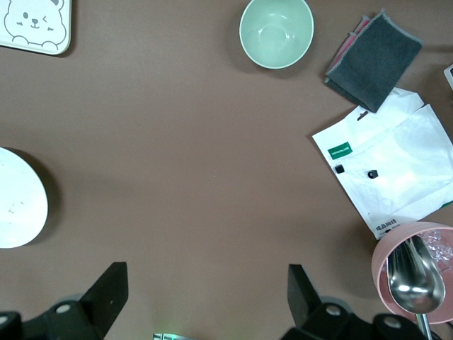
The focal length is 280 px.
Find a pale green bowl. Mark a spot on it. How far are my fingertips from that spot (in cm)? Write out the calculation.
Where the fingertips would meet: at (210, 270), depth ≈ 16.4 cm
Pale green bowl: at (276, 27), depth ≈ 48.0 cm
Ahead = object depth − fingertip depth = 48.0 − 16.4 = 31.6 cm
Right of the fingertips ≈ 9.5 cm
Down from the fingertips ≈ -31.2 cm
Distance = √(ahead² + right² + down²) = √(31.6² + 9.5² + (-31.2)²) = 45.4 cm
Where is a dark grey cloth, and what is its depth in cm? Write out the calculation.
Position in the image: (370, 67)
Edges: (350, 44), (398, 79)
Span in the image = √((398 − 350)² + (79 − 44)²) = 59 px
Real span ≈ 10.9 cm
Distance from the camera = focal length × real span ÷ span in the image = 280 × 10.9 ÷ 59 = 51.7 cm
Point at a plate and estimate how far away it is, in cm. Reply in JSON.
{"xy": [24, 207], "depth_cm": 58.7}
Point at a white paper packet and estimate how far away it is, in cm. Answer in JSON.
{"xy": [401, 142], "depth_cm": 52.2}
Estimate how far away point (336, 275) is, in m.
0.598
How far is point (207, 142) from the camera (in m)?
0.543
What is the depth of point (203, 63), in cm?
50.9
